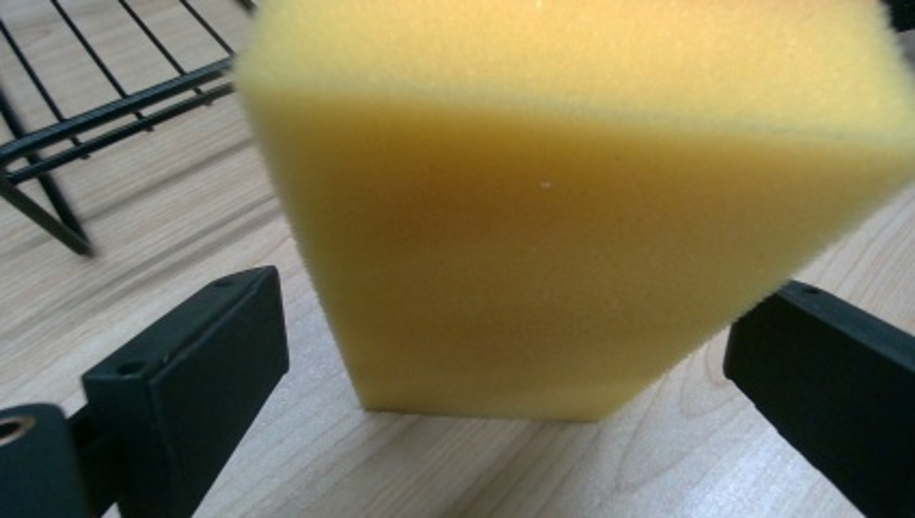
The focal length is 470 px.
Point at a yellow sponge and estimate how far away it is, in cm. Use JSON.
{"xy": [570, 167], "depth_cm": 4.8}
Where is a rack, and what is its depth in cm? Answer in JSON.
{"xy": [193, 83], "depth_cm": 13.1}
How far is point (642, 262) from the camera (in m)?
0.062
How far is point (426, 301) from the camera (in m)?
0.074
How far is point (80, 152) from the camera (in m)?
0.127
